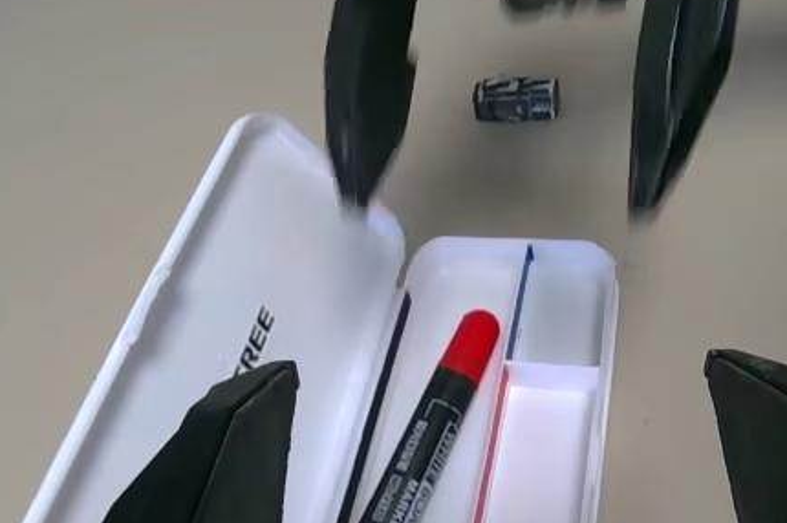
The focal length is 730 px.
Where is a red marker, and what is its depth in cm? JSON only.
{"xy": [414, 467], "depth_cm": 25.2}
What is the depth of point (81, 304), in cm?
33.7
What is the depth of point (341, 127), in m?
0.18
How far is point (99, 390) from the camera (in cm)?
20.3
